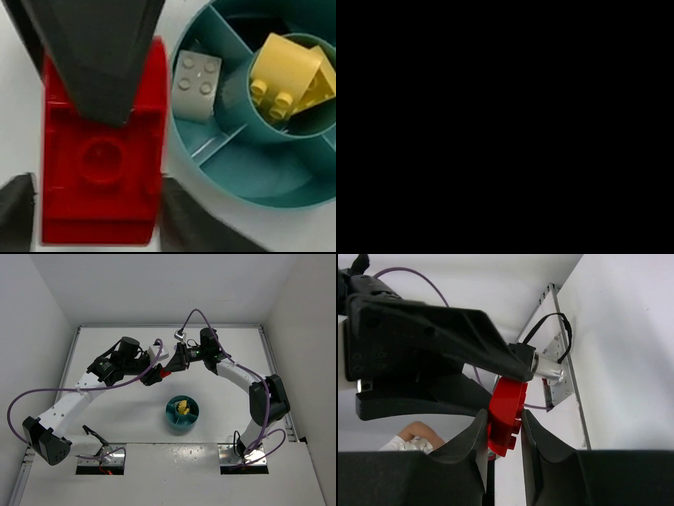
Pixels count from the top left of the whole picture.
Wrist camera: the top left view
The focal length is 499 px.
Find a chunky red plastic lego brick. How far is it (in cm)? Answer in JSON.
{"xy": [100, 155], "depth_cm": 13.1}
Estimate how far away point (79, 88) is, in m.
0.12
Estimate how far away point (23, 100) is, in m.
0.40
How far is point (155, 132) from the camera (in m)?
0.13
